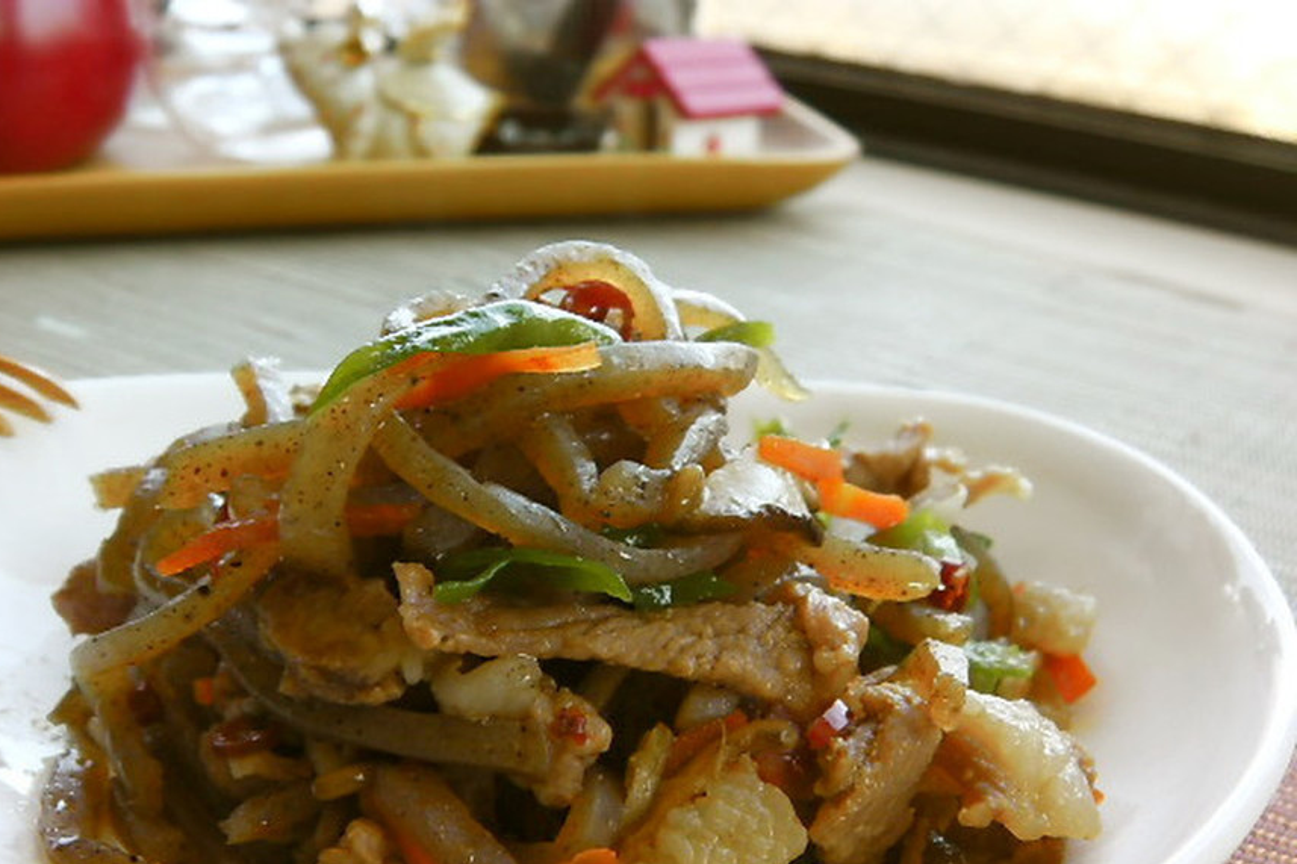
(1) What is the depth value of the carrot strip located at x=486, y=369 (centimetres)? A rough figure will do.
Solution: 33 centimeters
(2) Measure the stir-fried dish located at x=556, y=658 to the miniature house ornament located at x=690, y=97, straight line. [centimetres] A rough figure will do.
Solution: 39 centimeters
(3) How far from the camera would you say the stir-fried dish located at x=556, y=658 is (centimetres)? A rough figure will do.
Solution: 34 centimeters
(4) What's the distance to the miniature house ornament located at x=690, y=97 from the camera position (centimetres)? A rough figure will do.
Solution: 70 centimeters
